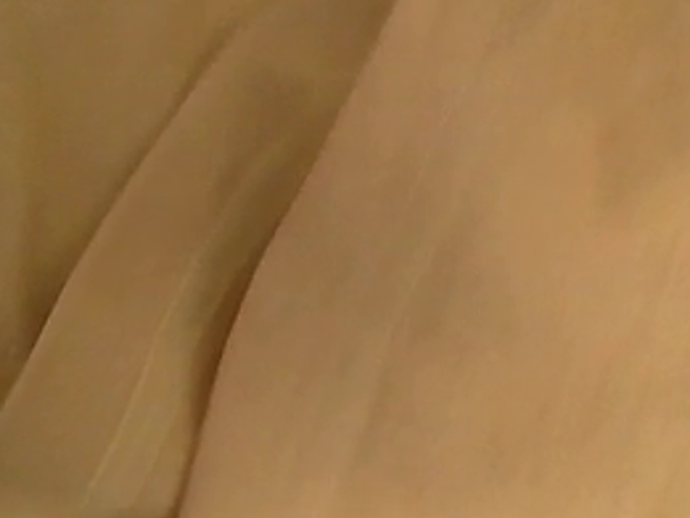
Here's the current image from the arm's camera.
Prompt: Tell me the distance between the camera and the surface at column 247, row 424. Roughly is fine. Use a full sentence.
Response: The distance from the camera to the surface at column 247, row 424 is 0.14 m.

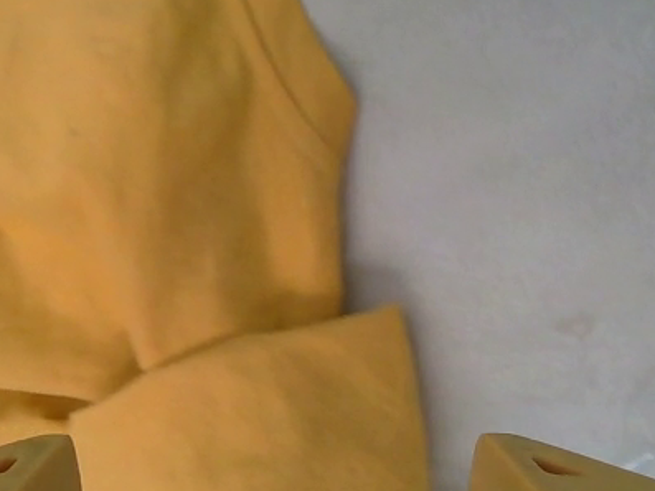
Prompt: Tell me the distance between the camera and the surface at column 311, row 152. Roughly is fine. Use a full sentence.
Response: The distance from the camera to the surface at column 311, row 152 is 0.19 m.

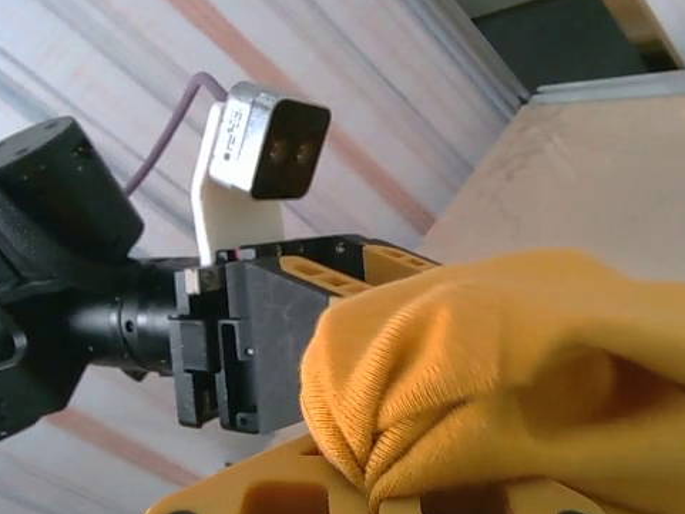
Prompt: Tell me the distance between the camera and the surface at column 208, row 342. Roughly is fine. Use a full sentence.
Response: The distance from the camera to the surface at column 208, row 342 is 0.20 m.

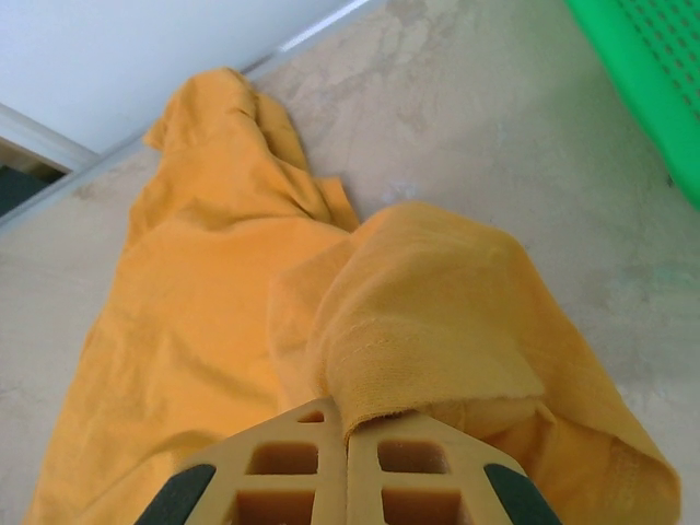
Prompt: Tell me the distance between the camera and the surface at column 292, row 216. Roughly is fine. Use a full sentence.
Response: The distance from the camera to the surface at column 292, row 216 is 0.33 m.

